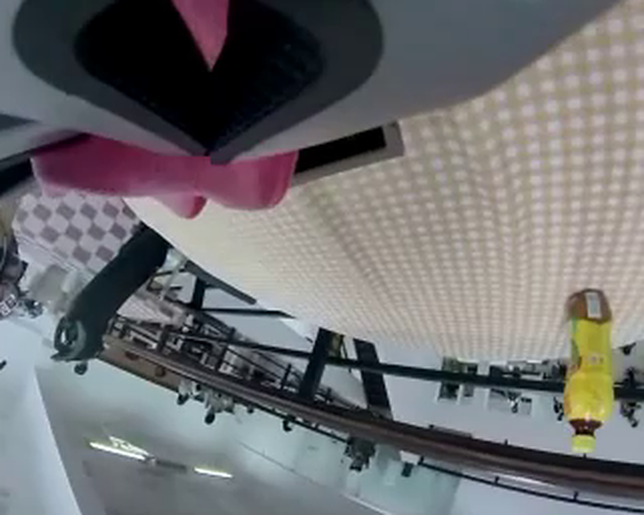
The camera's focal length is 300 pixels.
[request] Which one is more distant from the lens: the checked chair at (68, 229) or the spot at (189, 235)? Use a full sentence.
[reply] Of the checked chair at (68, 229) and the spot at (189, 235), the camera is farther from the checked chair at (68, 229).
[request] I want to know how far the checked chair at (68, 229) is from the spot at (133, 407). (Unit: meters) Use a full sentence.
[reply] The straight-line distance between the checked chair at (68, 229) and the spot at (133, 407) is 6.49 m.
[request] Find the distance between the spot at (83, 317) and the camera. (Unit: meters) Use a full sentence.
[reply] In camera coordinates, the spot at (83, 317) has a depth of 0.77 m.
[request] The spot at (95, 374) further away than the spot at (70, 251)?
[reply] Yes
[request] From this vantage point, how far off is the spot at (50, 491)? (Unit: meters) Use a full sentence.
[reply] The distance from the camera to the spot at (50, 491) is 1.55 m.
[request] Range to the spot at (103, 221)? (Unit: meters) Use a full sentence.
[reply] The image puts the spot at (103, 221) at a depth of 1.32 m.
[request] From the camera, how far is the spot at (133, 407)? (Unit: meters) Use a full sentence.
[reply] From where the picture was taken, the spot at (133, 407) is about 5.53 m away.
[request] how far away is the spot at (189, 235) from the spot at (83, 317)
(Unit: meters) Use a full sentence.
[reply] From the spot at (83, 317) to the spot at (189, 235) it is 0.59 m.
